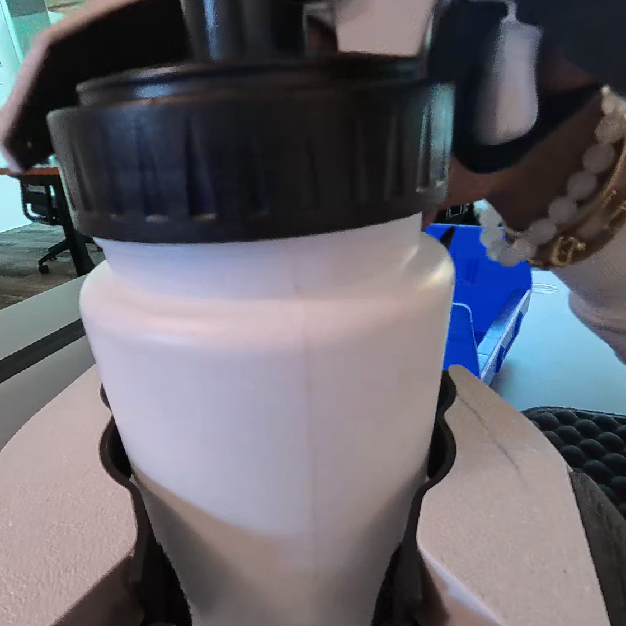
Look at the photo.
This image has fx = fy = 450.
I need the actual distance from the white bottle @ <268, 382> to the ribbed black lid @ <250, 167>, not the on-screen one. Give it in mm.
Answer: Straight-line distance, the white bottle @ <268, 382> to the ribbed black lid @ <250, 167>: 27 mm.
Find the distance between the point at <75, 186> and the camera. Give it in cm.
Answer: The range from the camera to the point at <75, 186> is 6.6 cm.
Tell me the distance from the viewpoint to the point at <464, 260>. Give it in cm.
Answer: The estimated depth of the point at <464, 260> from the camera is 48.7 cm.
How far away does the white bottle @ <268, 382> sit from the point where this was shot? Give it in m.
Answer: The depth of the white bottle @ <268, 382> is 0.063 m.
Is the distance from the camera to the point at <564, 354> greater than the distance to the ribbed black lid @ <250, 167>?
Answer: Yes.
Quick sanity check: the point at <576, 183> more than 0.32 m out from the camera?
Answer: No.
